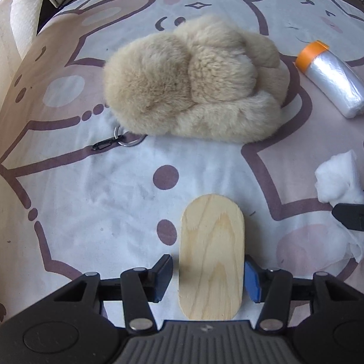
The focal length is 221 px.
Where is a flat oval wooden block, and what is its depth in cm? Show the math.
Pixel: (212, 256)
Opposite edges: (179, 255), (244, 258)
Span in pixels = sqrt((244 - 179)^2 + (258 - 255)^2) = 65 px
True span: about 4.2 cm
Depth = focal length * true span / span in pixels = 221 * 4.2 / 65 = 14.3 cm
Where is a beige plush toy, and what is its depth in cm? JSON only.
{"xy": [195, 78], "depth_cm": 12.5}
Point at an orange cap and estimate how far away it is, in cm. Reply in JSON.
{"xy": [311, 56], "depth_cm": 16.4}
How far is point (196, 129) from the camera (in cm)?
15.3
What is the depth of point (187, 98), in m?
0.134
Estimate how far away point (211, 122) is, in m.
0.144
